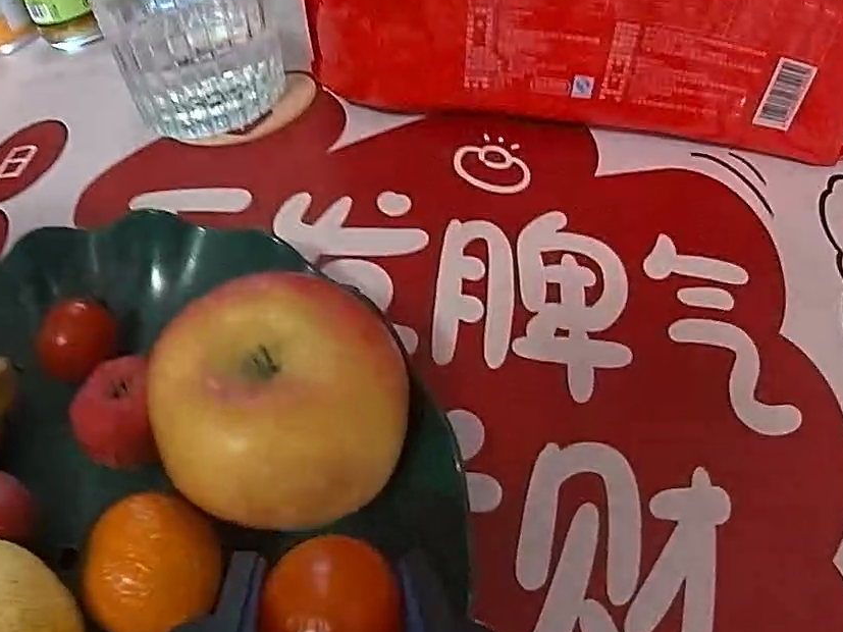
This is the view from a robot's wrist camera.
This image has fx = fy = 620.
- If the robot shifts sideways to the camera's left, does it go away from or toward the dark green plate at pixel (85, 269)?
= toward
- After a quarter turn counterclockwise, is the mandarin at pixel (151, 570) below or above the red-orange tomato-like fruit at pixel (328, 614)?
= below
- If the mandarin at pixel (151, 570) and the red-orange tomato-like fruit at pixel (328, 614) were packed into a tray keeping their left-to-right order from the photo, which end would the red-orange tomato-like fruit at pixel (328, 614) go in, left or right?
= right
